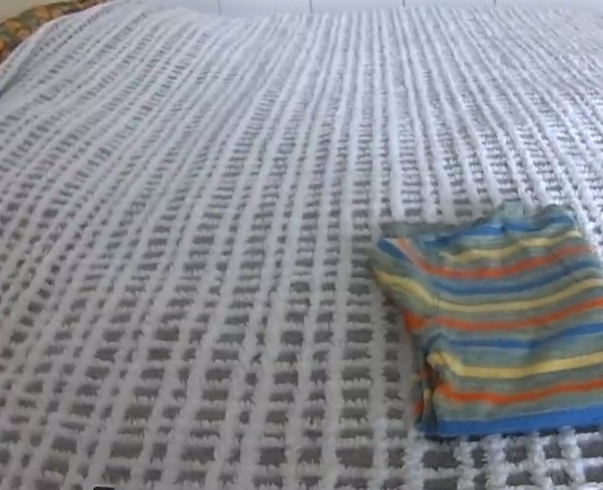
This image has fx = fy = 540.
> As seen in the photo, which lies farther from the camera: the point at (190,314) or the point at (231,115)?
The point at (231,115).
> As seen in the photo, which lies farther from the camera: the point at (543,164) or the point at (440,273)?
The point at (543,164).
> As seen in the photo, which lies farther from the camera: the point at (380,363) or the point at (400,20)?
The point at (400,20).
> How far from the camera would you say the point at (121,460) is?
The point at (121,460) sits about 33.2 cm away.
